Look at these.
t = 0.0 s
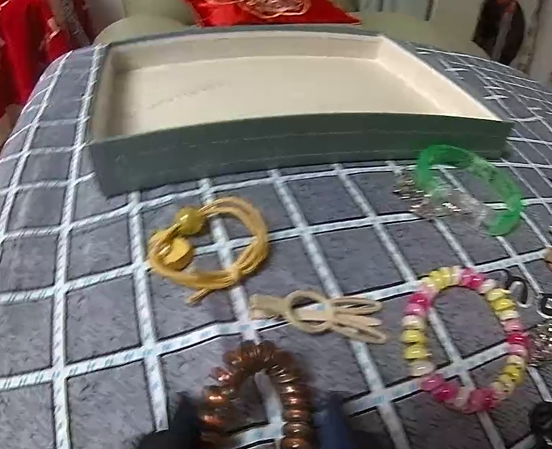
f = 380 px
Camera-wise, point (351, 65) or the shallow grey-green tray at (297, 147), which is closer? shallow grey-green tray at (297, 147)
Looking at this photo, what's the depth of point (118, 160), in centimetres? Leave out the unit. 17.9
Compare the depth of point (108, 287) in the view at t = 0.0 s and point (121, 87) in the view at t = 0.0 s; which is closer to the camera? point (108, 287) in the view at t = 0.0 s
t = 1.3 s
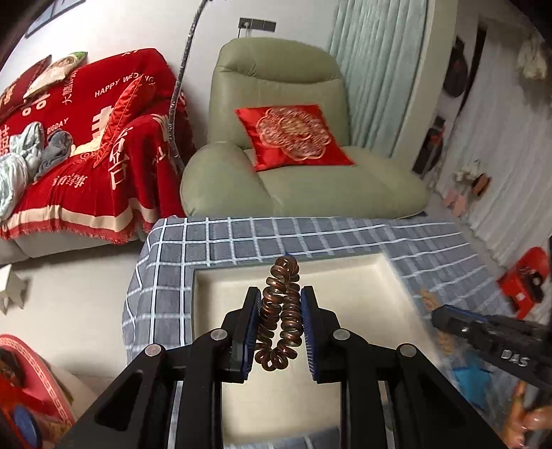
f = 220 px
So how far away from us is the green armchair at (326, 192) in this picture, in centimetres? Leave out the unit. 67.6
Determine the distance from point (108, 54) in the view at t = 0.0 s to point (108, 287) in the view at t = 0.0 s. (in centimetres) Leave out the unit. 25.8
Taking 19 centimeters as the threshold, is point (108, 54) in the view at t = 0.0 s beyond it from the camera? Yes.
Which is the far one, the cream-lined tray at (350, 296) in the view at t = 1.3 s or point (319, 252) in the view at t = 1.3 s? point (319, 252) in the view at t = 1.3 s
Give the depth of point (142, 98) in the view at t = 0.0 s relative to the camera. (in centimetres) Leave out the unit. 27.9
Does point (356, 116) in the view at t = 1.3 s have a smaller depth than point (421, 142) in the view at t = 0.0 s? No.
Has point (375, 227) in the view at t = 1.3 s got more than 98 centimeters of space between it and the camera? No.
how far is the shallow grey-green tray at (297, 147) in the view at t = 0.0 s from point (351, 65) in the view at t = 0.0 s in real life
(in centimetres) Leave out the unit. 21.8
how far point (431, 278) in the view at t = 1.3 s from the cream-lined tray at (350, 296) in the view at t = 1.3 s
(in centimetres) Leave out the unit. 19.7
